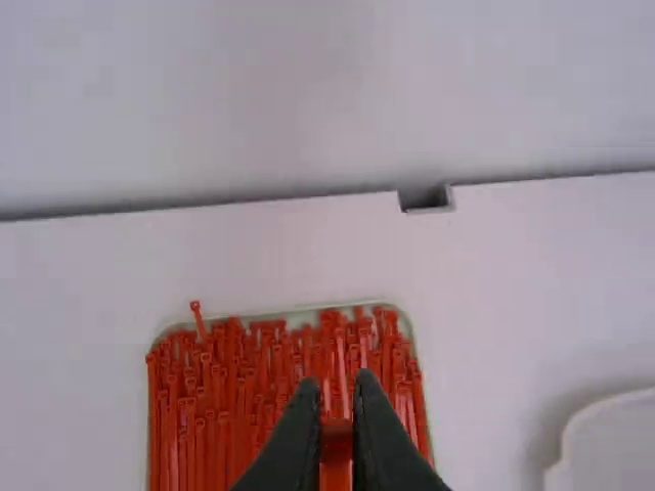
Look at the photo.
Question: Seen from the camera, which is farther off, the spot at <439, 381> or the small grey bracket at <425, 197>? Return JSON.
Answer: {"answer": "small grey bracket at <425, 197>"}

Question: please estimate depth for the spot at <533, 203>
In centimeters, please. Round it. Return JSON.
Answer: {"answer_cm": 48}

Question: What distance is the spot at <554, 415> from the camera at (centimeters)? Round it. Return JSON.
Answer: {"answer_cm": 40}

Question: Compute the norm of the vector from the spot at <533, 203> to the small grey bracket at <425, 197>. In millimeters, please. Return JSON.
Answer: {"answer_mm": 130}

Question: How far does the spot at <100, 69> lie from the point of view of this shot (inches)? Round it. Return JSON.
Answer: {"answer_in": 11}

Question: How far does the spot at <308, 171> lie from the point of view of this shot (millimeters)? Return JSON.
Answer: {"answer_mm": 444}

